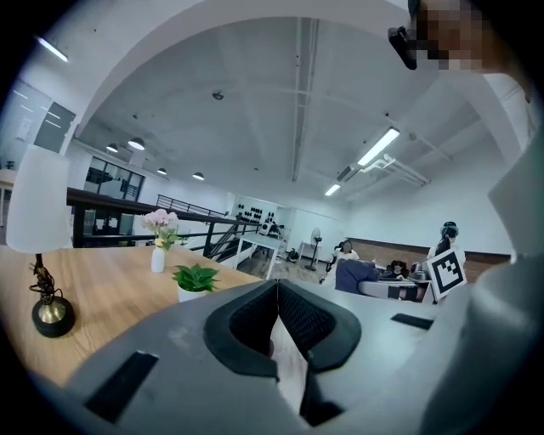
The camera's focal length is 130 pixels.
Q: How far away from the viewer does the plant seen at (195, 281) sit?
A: 0.34 m
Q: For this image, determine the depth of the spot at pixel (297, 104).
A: 1.85 m
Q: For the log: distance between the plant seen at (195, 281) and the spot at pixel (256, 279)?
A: 0.50 m
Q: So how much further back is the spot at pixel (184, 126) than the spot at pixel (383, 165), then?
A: 1.20 m
